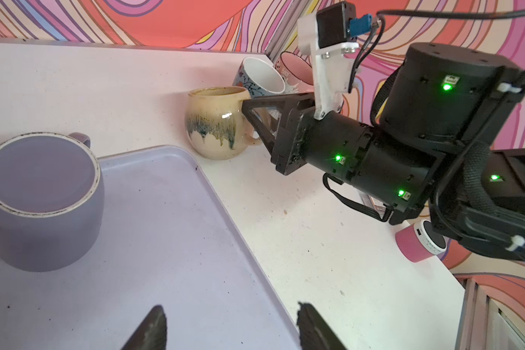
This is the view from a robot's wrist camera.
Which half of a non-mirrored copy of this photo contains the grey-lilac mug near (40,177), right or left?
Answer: left
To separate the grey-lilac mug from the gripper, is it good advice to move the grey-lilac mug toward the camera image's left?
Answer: yes
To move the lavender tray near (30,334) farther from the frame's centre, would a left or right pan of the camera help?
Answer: right
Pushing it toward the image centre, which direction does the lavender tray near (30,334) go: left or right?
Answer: right
